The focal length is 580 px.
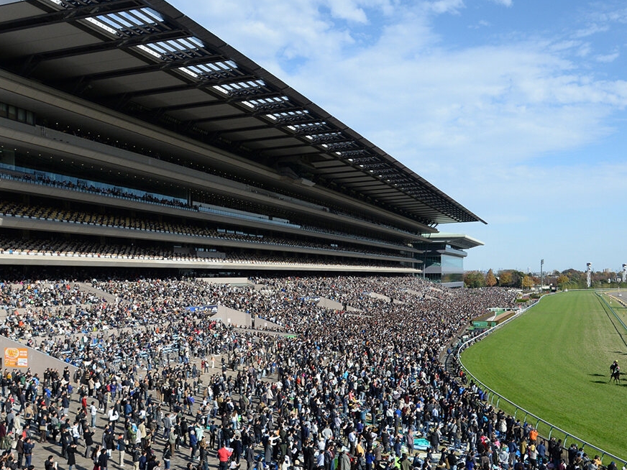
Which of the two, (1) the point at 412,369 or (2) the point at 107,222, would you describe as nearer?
(1) the point at 412,369

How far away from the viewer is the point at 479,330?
47.9 m

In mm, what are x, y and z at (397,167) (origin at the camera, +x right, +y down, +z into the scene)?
(10580, -8247, 71427)

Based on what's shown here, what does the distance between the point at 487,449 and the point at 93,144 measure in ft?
122

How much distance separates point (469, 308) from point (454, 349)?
109ft

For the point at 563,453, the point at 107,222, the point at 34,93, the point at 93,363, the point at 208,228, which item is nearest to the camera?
the point at 563,453

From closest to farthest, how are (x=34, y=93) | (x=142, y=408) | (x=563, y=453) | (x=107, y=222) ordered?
1. (x=563, y=453)
2. (x=142, y=408)
3. (x=34, y=93)
4. (x=107, y=222)

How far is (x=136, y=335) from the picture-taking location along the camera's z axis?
3065cm

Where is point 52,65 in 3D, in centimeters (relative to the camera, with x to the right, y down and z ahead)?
(-1627, -1064, 3881)

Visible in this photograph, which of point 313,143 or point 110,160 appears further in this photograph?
point 313,143

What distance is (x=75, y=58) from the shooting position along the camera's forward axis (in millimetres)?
37476

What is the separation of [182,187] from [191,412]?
36433mm

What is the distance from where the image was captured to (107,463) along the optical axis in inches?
625

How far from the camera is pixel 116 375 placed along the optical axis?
965 inches

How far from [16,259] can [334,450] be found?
29988mm

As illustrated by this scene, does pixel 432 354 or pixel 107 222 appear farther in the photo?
pixel 107 222

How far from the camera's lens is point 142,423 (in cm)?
1777

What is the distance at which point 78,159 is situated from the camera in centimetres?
4386

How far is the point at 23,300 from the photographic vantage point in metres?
32.6

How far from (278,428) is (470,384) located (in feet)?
34.9

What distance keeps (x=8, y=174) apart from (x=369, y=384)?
28.3 m

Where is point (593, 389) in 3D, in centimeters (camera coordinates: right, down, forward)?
(1444, 795, 2831)

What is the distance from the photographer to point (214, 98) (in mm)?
44694
